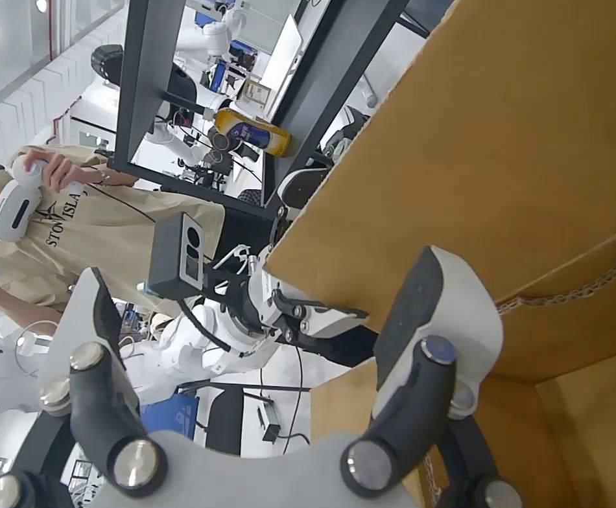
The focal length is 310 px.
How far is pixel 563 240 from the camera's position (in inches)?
6.25

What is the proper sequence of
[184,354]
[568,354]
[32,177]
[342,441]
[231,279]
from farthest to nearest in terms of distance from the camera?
[32,177] → [184,354] → [231,279] → [568,354] → [342,441]

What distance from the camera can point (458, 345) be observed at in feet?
0.26

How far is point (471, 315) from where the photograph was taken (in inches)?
3.22

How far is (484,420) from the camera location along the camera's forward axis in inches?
9.10

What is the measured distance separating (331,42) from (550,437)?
0.69 meters

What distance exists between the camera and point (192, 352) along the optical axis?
380 millimetres

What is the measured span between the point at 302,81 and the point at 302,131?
0.22 m

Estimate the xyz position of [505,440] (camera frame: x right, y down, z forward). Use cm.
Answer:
(13.6, 12.9, 23.1)

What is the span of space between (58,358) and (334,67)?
1.978 feet

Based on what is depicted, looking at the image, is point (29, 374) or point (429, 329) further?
point (29, 374)

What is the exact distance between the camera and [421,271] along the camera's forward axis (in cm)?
9.8

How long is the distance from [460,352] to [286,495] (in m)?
0.05

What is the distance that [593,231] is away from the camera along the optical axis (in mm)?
153

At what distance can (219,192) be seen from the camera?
652 mm

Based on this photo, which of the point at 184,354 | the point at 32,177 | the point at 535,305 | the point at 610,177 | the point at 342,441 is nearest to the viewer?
the point at 342,441

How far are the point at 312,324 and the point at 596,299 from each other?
16.3 cm

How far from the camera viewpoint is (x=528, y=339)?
0.22 meters

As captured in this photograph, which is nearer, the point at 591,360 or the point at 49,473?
the point at 49,473

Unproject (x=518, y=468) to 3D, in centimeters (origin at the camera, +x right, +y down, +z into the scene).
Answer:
(14.0, 14.3, 22.3)

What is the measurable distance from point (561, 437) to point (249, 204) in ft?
1.90

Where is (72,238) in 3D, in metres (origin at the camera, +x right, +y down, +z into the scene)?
(-0.559, -0.030, 0.689)

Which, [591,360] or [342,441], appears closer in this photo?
[342,441]
